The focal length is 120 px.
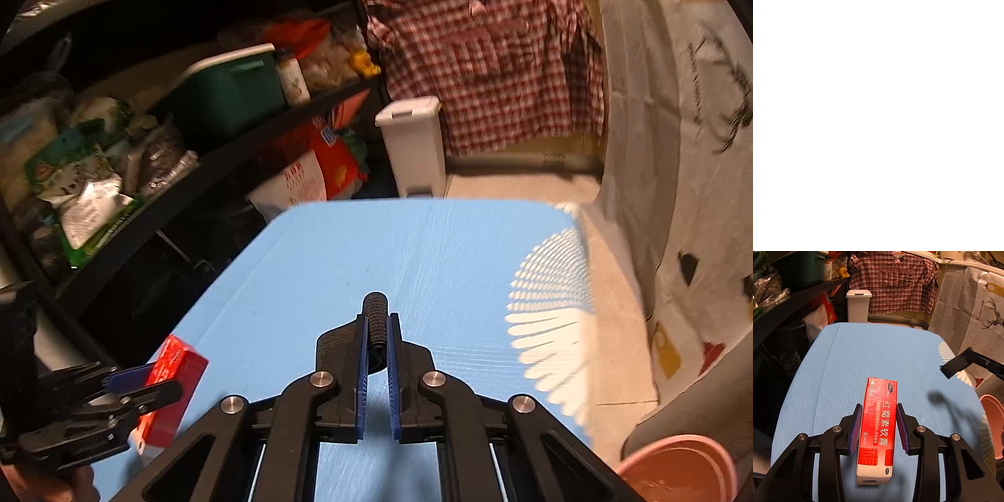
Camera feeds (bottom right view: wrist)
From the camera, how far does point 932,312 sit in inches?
37.47

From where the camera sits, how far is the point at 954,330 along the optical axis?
66.2 centimetres

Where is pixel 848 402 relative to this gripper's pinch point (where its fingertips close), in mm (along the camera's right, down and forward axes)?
(-54, 11, 72)

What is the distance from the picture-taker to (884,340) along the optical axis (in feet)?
1.14

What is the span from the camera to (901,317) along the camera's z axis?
1149mm

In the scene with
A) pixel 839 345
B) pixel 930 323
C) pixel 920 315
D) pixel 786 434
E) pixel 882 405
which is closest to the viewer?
pixel 882 405

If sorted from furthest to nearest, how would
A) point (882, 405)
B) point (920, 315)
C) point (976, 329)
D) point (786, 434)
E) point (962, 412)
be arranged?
point (920, 315), point (976, 329), point (962, 412), point (786, 434), point (882, 405)

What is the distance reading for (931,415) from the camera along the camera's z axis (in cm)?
20.4

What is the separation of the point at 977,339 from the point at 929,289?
0.72 metres

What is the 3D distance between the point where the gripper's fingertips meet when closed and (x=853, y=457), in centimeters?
9.3

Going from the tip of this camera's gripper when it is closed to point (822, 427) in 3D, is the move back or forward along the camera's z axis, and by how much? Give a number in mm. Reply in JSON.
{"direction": "forward", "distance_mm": 34}

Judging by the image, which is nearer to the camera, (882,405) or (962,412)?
(882,405)

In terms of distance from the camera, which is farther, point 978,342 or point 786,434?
point 978,342

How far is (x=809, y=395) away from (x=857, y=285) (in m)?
1.04

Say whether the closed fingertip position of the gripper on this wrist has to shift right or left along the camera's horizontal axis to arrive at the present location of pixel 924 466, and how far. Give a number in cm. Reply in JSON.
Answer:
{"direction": "right", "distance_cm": 2.2}

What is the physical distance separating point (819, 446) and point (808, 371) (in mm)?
217

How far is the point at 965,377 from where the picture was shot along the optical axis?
28.6cm

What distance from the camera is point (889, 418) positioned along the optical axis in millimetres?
107

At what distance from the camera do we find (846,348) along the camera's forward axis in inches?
11.87

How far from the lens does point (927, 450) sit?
53mm

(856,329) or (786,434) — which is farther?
(856,329)

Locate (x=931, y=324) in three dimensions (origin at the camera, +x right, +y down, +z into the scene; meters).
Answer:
(0.502, -0.493, 0.968)

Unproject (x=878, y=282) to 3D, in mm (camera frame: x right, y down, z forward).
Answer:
(-3, -817, 795)

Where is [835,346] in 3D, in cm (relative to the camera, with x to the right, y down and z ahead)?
(-11.5, -8.0, 30.0)

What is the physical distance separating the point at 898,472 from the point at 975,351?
0.68 m

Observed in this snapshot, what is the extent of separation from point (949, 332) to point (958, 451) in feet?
2.98

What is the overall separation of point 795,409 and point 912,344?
13.86 inches
